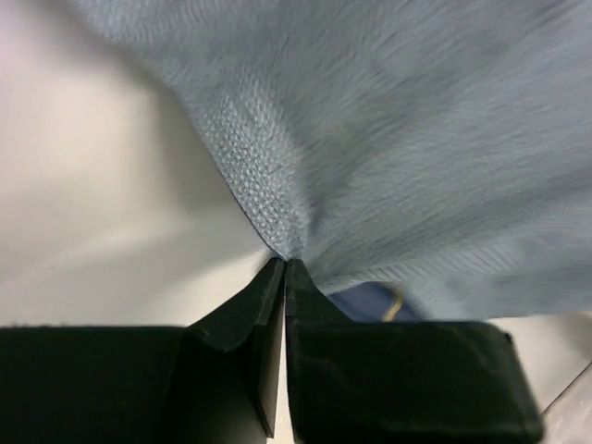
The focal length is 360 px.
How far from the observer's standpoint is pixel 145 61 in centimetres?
13.8

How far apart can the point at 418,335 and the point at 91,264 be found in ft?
0.57

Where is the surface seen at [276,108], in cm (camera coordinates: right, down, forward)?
(-0.9, -5.0, 15.3)

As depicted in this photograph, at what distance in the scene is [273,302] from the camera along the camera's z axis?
0.325 ft

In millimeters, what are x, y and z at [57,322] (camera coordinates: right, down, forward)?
(-113, 45, 168)

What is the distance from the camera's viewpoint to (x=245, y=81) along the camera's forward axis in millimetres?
148

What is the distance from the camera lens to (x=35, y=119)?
0.477ft

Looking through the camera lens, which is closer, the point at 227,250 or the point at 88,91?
the point at 88,91

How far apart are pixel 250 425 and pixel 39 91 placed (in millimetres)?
152

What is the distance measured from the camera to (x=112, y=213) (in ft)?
0.55

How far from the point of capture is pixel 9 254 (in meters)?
0.15

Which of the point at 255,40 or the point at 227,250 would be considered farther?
the point at 227,250

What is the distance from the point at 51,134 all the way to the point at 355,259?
143mm

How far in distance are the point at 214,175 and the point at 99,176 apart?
0.05 meters

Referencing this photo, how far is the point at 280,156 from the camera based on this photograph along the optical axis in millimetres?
160

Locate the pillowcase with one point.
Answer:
(398,139)

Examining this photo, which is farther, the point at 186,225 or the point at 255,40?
the point at 186,225

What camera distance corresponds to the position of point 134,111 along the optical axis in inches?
6.33
